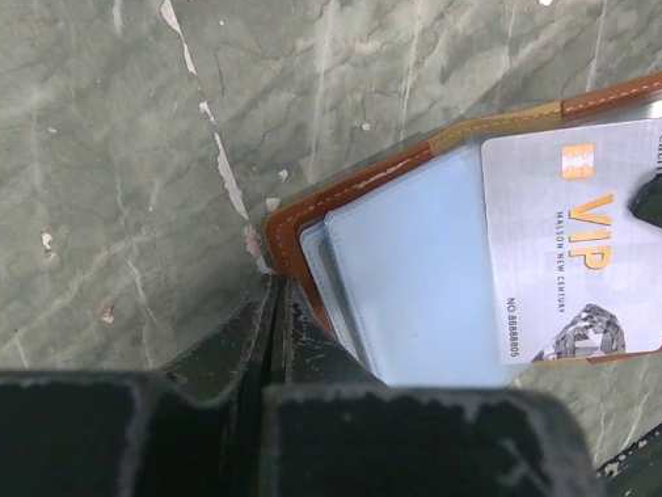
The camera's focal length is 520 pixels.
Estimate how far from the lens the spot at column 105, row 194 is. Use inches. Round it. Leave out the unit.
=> 5
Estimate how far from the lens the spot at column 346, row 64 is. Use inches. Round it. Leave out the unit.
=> 6
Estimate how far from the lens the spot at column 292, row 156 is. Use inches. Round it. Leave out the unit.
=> 6
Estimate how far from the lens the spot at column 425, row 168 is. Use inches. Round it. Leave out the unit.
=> 6
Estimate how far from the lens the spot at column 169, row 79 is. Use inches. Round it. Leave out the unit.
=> 5
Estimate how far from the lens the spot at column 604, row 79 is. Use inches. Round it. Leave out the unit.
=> 7
